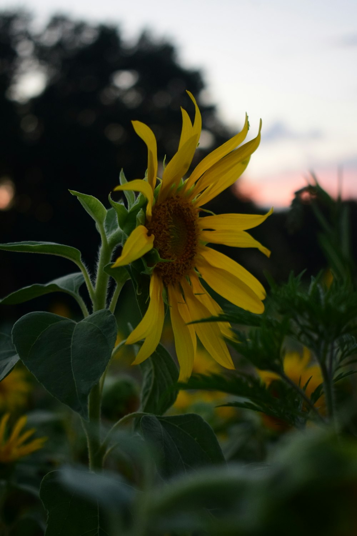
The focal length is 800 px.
1. How wide does the hand have to open to take the yellow petal at 181,333, in cm? Leave out the unit.
1.2
2. What's the biggest dimension of the yellow petal at 181,333, in cm? Leave out the unit.
5.4
3. Measure longest side of the sunflower at 191,244. Answer in cm. Leave out the unit.
16.8
4. How far away does the sunflower stem at 101,273 sit from the point where this was shot, in cm? Leave out the unit.
46.0
